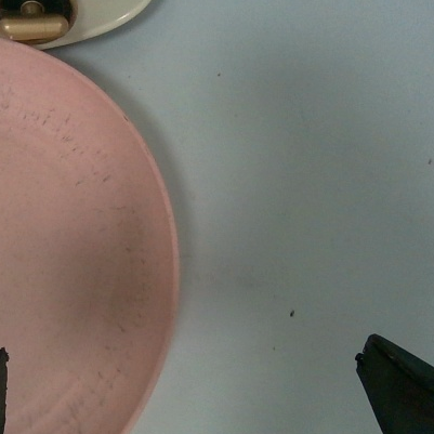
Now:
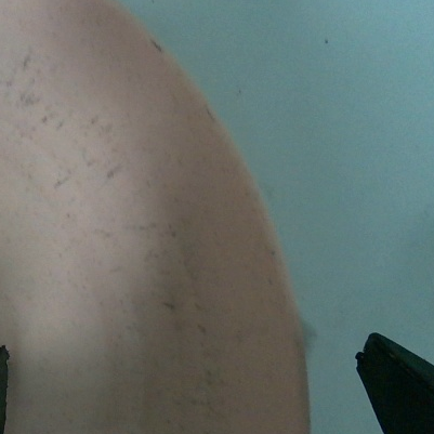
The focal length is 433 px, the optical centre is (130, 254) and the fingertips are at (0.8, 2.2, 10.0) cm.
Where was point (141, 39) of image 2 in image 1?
[118, 116]
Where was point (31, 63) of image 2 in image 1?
[70, 120]
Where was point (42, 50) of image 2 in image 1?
[75, 115]
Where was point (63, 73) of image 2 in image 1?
[84, 126]
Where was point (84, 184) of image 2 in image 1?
[91, 184]
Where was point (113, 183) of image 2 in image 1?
[105, 184]
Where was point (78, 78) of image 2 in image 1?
[92, 129]
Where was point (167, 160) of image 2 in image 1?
[131, 174]
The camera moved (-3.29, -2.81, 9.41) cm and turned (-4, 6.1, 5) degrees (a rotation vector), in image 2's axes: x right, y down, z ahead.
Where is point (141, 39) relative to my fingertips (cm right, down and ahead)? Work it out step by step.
Same point in image 1: (118, 116)
Lens distortion: small
Without the rotation = (118, 116) rotated by (4, -6.1, -5) degrees = (57, 84)
Disparity in x = 57 − 141 = -84 px
Pixels from centre = 57 − 130 = -73 px
Depth = (focal length × move right − pixels from centre × move ahead) ÷ disparity = (433 × (-3.29) − (-73) × 9.41) ÷ (-84) = (-1424.57 − (-686.93)) ÷ (-84) = -737.64 ÷ (-84) = 8.8 cm
Right of the camera = (x − centre x) × depth ÷ focal length = (141 − 130) × 8.8 ÷ 433 = 0.2 cm
Down from the camera = (y − centre y) × depth ÷ focal length = (39 − 254) × 8.8 ÷ 433 = -4.4 cm
Offset = (right, down, depth) − fingertips = (0.2, -4.4, 8.8) − (0.8, 2.2, 10.0) = (-0.6, -6.6, -1.2) cm
Between the fingers? no
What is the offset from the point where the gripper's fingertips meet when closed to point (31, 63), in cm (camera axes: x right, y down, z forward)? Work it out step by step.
Same point in image 1: (70, 120)
Lens distortion: small
Without the rotation = (70, 120) rotated by (4, -6.1, -5) degrees = (7, 91)
Disparity in y = 91 − 63 = 28 px
Pixels from centre = 91 − 254 = -163 px
Depth = (focal length × move down − pixels from centre × move ahead) ÷ disparity = (433 × (-2.81) − (-163) × 9.41) ÷ 28 = (-1216.73 − (-1533.83)) ÷ 28 = 317.1 ÷ 28 = 11.3 cm
Right of the camera = (x − centre x) × depth ÷ focal length = (31 − 130) × 11.3 ÷ 433 = -2.6 cm
Down from the camera = (y − centre y) × depth ÷ focal length = (63 − 254) × 11.3 ÷ 433 = -5.0 cm
Offset = (right, down, depth) − fingertips = (-2.6, -5.0, 11.3) − (0.8, 2.2, 10.0) = (-3.4, -7.2, 1.3) cm
Between the fingers? no
